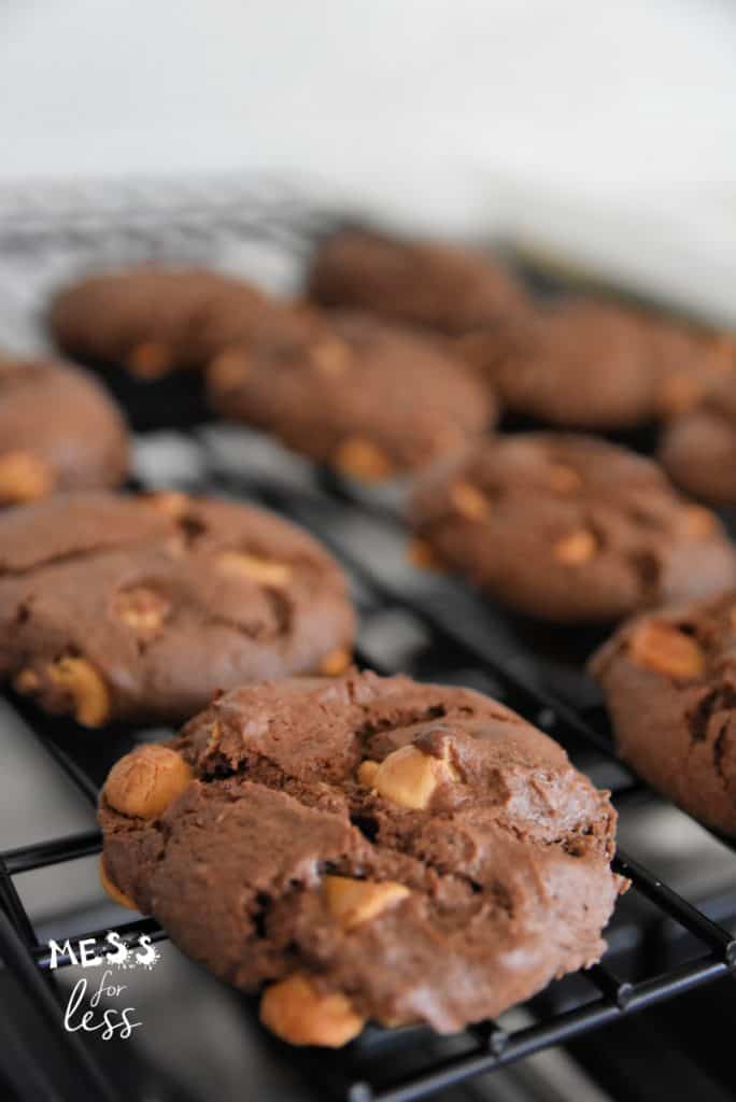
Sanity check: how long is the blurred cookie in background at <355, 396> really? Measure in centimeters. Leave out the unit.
6.2

